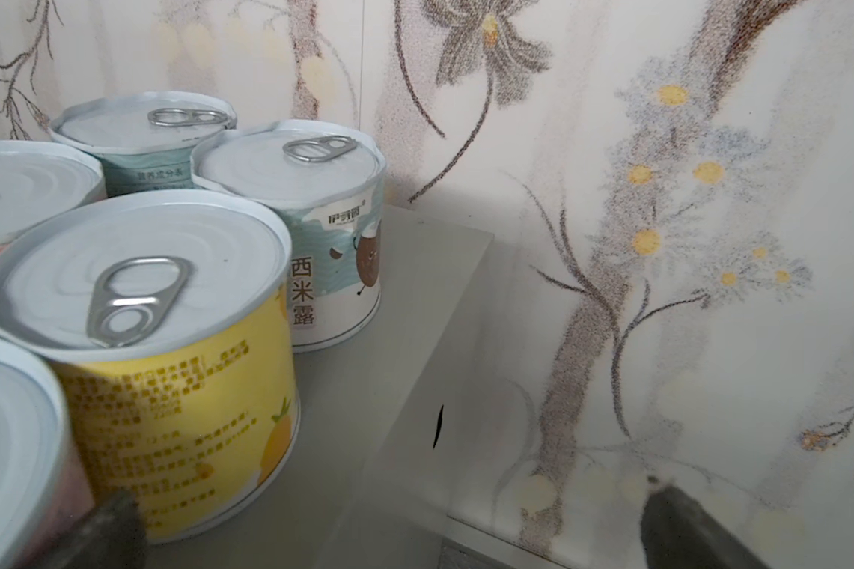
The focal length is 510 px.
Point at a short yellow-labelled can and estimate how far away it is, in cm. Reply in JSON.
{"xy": [153, 344], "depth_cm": 10.7}
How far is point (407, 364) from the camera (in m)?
0.193
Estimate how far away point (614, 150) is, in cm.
35.5
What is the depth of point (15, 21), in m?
0.508
